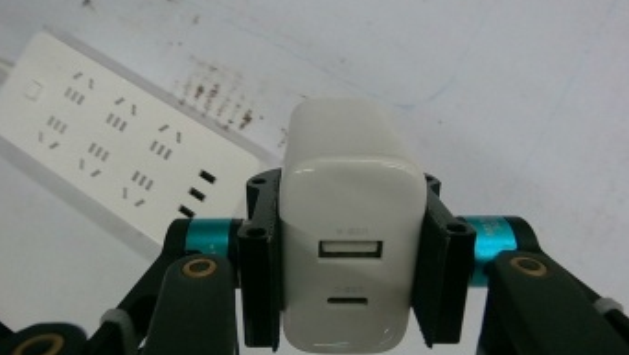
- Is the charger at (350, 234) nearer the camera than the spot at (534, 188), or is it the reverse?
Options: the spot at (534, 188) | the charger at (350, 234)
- the charger at (350, 234)
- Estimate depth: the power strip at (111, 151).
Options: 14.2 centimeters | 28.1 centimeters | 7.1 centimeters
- 28.1 centimeters
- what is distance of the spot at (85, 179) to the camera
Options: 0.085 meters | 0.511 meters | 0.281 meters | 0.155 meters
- 0.281 meters
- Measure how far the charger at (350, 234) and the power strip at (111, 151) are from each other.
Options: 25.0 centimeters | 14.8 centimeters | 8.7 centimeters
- 25.0 centimeters
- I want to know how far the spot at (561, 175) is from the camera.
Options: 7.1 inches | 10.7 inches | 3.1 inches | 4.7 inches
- 10.7 inches
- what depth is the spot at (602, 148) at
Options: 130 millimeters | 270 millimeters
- 270 millimeters
